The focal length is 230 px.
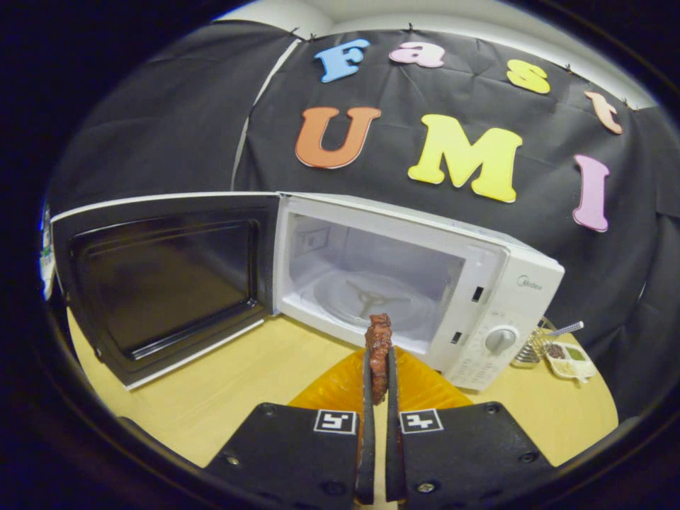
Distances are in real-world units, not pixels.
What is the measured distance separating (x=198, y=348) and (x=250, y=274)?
168mm

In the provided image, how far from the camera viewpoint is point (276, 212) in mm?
356

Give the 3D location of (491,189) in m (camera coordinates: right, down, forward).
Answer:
(0.437, -0.225, 0.531)

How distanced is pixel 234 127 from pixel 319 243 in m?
0.75

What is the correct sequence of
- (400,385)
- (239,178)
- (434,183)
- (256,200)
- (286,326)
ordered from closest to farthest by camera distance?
(400,385), (256,200), (286,326), (434,183), (239,178)

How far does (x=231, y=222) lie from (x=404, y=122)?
62.8cm

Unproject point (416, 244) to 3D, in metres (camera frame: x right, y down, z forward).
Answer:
(0.098, -0.016, 0.278)

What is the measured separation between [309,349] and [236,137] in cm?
92.9

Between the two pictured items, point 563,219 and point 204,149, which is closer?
point 563,219

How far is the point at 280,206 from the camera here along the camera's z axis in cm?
35.6

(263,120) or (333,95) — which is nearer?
(333,95)

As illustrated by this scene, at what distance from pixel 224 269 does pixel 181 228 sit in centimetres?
10.6

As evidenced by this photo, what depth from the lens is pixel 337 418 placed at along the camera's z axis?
6.1cm

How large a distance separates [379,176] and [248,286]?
1.740 ft

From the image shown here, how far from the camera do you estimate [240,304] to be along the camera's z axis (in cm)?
35.5

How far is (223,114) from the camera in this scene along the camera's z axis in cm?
73.2

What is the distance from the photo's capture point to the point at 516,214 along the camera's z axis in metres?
0.51

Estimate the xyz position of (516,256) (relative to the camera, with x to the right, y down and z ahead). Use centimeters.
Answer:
(19.4, 0.1, 19.7)

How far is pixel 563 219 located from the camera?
1.400 ft

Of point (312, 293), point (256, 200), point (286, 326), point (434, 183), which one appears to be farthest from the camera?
point (434, 183)

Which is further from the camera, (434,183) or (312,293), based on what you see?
(434,183)

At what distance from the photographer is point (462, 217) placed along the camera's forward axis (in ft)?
1.93

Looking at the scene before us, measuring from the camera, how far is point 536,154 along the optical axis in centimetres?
43.3
